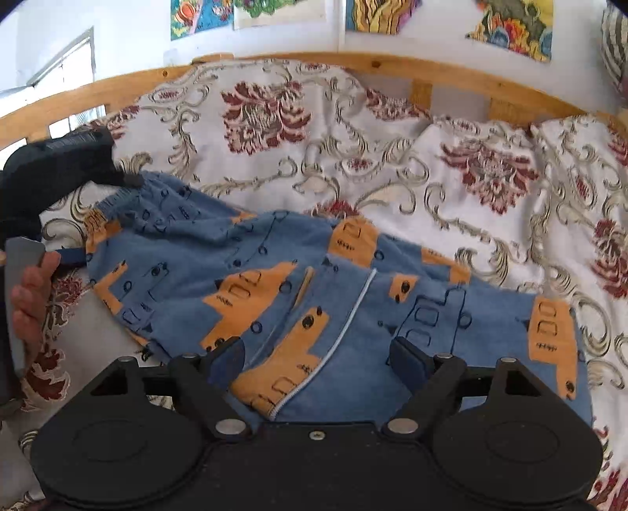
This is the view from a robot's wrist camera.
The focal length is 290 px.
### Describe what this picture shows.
A blue garment printed with orange vehicles lies on a bed with a floral cover, with black gripper parts in the foreground, a hand and a dark device at the left, and colorful pictures on the wall behind.

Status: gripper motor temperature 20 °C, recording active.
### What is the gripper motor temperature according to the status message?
The gripper motor temperature is 20 °C.

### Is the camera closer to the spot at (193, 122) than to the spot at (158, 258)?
Nope.

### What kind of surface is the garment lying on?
It is lying on a bed covered with a patterned fabric.

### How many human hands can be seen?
One hand is visible, at the left edge.

